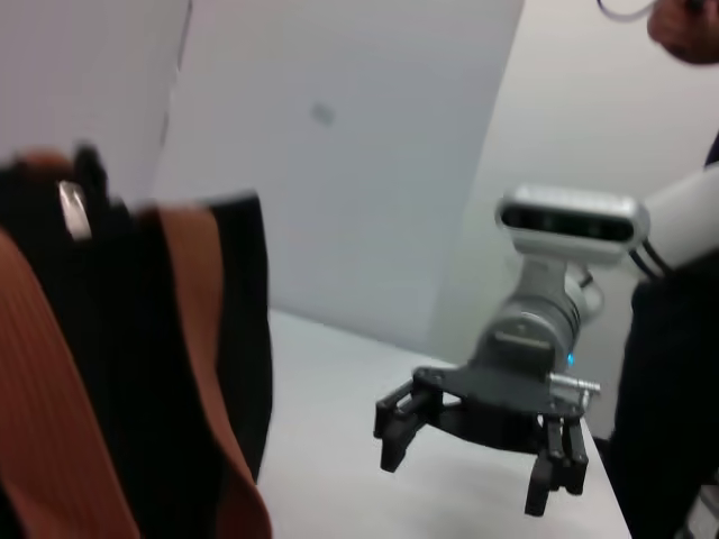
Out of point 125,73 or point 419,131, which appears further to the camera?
point 419,131

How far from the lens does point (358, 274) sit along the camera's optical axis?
35.76 inches

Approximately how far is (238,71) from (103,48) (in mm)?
206

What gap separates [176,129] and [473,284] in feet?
4.058

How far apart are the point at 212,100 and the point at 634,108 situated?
1348 millimetres

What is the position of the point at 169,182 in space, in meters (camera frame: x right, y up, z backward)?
(-0.242, 0.119, -0.907)

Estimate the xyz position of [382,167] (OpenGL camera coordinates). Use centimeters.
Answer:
(3.9, 13.5, -88.2)

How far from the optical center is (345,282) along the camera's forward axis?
0.911 metres

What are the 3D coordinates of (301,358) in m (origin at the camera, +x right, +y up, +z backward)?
(-0.058, -0.100, -0.788)

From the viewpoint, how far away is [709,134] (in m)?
1.842

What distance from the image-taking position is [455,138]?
0.867m

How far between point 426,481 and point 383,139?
1.531 feet

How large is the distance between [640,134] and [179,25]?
1.409 m

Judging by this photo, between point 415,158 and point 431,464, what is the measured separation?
419mm

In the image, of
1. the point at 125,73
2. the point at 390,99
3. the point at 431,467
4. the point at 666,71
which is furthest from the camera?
the point at 666,71

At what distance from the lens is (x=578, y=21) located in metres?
1.808

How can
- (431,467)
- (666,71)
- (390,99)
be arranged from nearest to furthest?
1. (431,467)
2. (390,99)
3. (666,71)

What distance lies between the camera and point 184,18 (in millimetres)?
861

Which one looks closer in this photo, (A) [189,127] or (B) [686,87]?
(A) [189,127]

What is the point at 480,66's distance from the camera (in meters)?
0.849

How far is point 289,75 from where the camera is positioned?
0.874 m

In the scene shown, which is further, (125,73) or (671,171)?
(671,171)

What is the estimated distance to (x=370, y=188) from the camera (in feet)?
2.915
